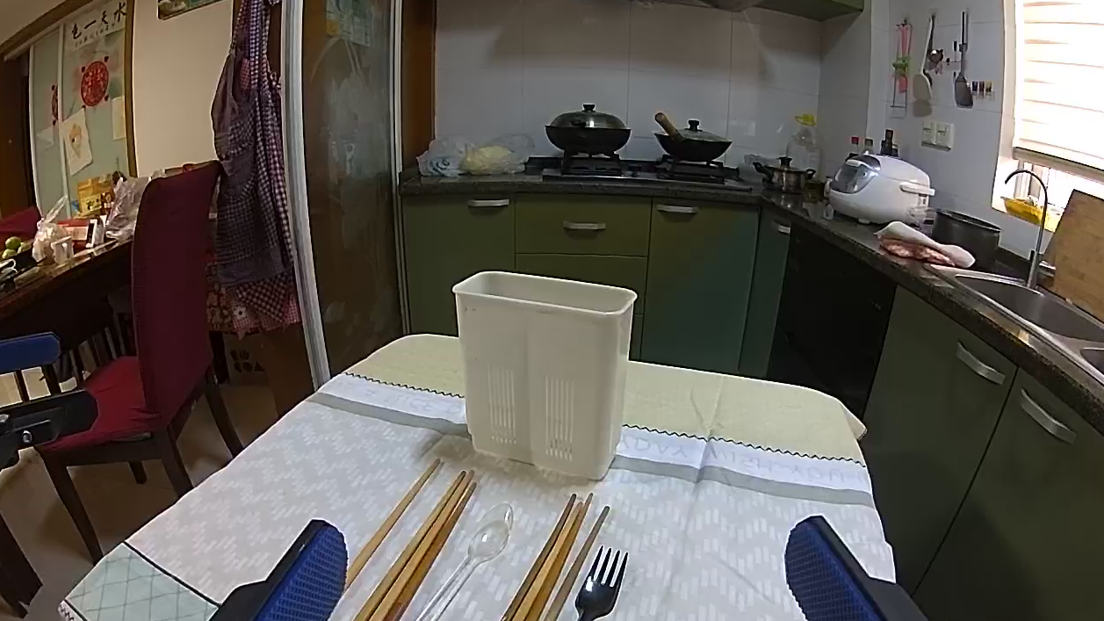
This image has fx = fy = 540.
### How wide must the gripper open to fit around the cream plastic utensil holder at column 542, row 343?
around 5 inches

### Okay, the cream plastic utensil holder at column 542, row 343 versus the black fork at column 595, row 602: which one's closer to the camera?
the black fork

